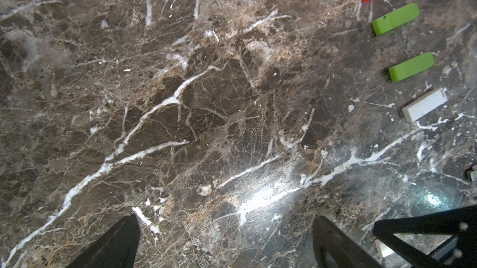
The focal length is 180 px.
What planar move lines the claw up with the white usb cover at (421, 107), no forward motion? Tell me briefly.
Correction is 250 mm to the right and 5 mm up.
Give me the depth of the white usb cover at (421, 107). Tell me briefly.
Depth: 224 mm.
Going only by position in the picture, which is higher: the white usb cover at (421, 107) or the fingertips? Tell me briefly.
The white usb cover at (421, 107) is higher in the picture.
